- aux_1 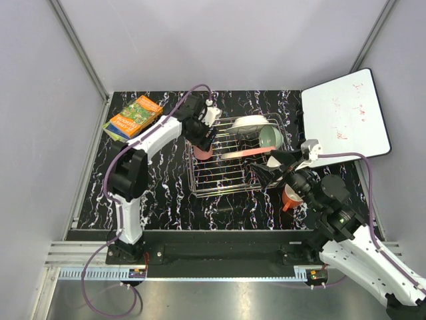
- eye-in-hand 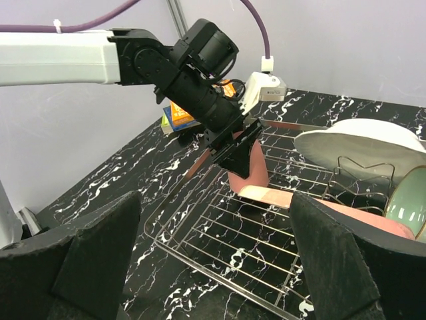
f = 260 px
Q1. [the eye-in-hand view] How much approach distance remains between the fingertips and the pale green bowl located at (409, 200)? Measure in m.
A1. 0.113

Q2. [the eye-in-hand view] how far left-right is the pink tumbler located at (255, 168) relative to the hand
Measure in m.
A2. 0.075 to the right

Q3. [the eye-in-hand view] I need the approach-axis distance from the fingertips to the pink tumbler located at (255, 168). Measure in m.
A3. 0.217

